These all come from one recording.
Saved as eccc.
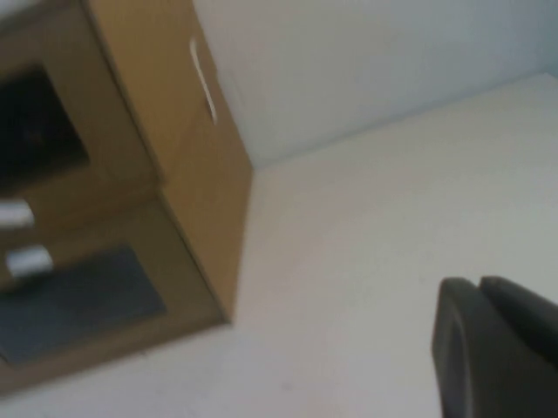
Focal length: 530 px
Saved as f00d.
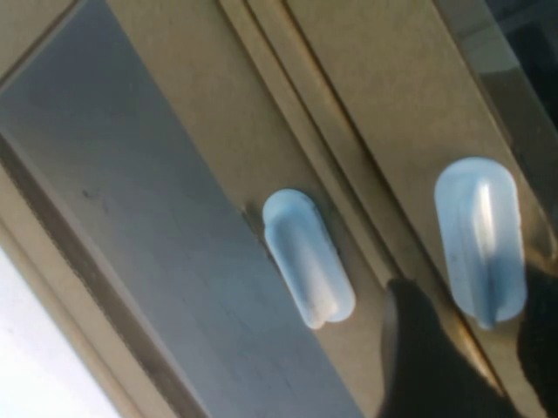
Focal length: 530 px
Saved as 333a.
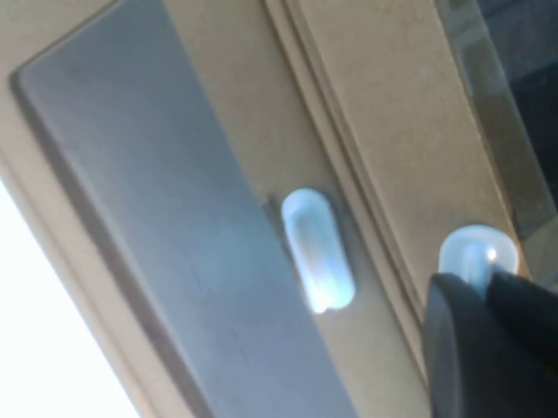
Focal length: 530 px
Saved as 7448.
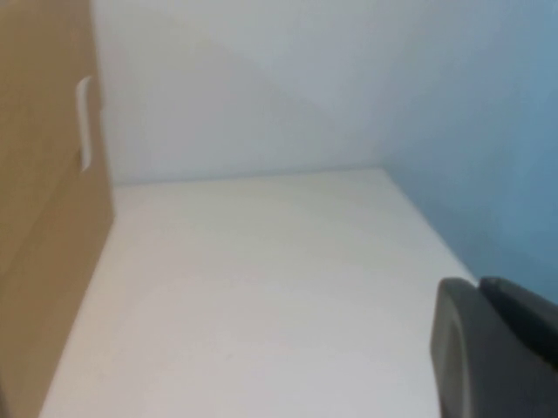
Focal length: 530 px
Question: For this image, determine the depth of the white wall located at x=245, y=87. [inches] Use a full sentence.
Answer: From the lens, the white wall located at x=245, y=87 is about 29.4 inches away.

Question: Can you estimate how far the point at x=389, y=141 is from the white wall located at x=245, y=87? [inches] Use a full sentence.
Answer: Measured in 3D, the distance from the white wall located at x=245, y=87 to the point at x=389, y=141 is 9.4 inches.

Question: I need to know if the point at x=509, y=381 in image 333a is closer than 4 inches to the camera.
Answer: yes

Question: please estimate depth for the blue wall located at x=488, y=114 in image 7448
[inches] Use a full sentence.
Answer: The camera's distance to the blue wall located at x=488, y=114 in image 7448 comes out to 31.8 inches.

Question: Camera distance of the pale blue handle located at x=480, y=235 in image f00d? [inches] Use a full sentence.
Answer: The estimated depth of the pale blue handle located at x=480, y=235 in image f00d from the camera is 4.2 inches.

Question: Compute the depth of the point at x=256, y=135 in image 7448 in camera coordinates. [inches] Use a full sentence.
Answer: The z-distance from the camera to the point at x=256, y=135 in image 7448 is 31.0 inches.

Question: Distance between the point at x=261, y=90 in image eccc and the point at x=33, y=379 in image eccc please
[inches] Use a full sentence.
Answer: The Euclidean distance from the point at x=261, y=90 in image eccc to the point at x=33, y=379 in image eccc measures 18.7 inches.

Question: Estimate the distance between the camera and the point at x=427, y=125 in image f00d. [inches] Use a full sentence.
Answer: From where the picture was taken, the point at x=427, y=125 in image f00d is about 4.2 inches away.

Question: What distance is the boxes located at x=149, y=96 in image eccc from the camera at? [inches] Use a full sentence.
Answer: The camera depth at the boxes located at x=149, y=96 in image eccc is 17.7 inches.

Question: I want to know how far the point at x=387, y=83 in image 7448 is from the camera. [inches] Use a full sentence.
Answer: The estimated depth of the point at x=387, y=83 in image 7448 from the camera is 30.3 inches.

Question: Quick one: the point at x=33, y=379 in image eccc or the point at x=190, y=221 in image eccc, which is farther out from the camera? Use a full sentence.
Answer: Looking at the point at x=190, y=221 in image eccc and the point at x=33, y=379 in image eccc, the one further back is the point at x=33, y=379 in image eccc.

